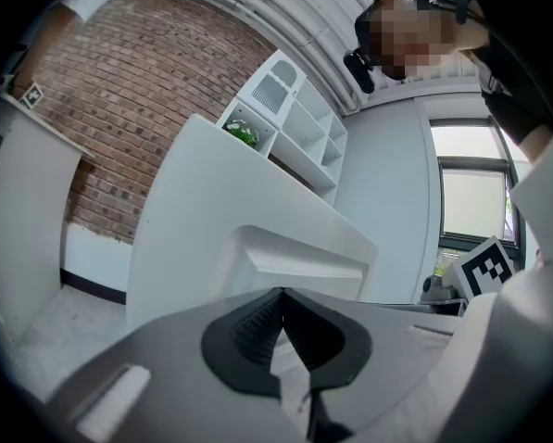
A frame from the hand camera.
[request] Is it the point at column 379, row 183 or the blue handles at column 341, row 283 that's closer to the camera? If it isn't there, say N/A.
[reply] N/A
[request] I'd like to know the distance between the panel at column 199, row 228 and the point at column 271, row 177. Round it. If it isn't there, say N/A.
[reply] 6 centimetres
